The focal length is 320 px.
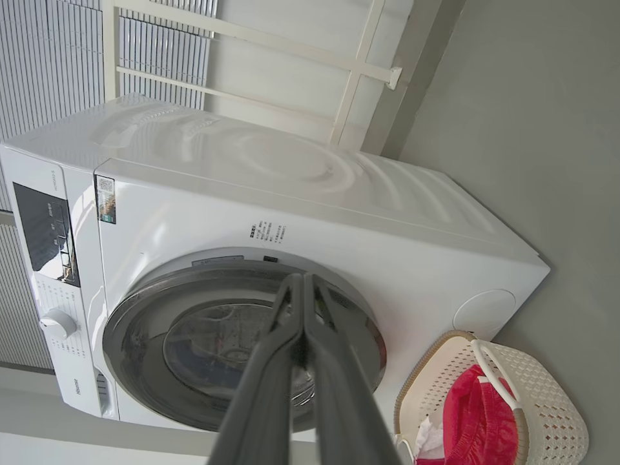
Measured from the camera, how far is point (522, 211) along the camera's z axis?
2.042ft

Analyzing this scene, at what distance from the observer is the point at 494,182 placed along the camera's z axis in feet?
2.332

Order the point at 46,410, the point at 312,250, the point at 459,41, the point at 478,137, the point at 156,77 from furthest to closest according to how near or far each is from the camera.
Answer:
the point at 46,410 > the point at 156,77 > the point at 459,41 > the point at 478,137 > the point at 312,250

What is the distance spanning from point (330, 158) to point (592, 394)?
0.592m

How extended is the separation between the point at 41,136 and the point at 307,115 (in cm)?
103.8

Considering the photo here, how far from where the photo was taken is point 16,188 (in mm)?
376

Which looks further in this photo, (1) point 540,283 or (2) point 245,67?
(2) point 245,67

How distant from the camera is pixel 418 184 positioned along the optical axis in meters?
0.730

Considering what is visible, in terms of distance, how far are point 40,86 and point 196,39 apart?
2.170 feet

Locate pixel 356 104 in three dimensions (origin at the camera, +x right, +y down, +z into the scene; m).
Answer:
(0.182, -0.512, 1.323)

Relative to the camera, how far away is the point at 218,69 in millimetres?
1236

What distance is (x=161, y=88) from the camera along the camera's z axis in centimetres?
125.9

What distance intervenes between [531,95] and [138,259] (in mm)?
787

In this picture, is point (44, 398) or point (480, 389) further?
point (44, 398)

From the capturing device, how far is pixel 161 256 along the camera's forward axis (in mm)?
439

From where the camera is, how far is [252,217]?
1.382 ft

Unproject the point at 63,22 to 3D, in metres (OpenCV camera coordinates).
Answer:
(-0.896, -0.764, 1.123)

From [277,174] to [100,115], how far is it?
320mm

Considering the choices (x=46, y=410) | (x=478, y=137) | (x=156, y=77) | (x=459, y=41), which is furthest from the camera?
(x=46, y=410)

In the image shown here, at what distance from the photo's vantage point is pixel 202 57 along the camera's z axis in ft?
4.006

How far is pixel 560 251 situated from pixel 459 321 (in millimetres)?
195

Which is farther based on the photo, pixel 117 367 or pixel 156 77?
pixel 156 77

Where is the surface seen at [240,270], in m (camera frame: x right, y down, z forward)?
(-0.093, 0.049, 0.411)
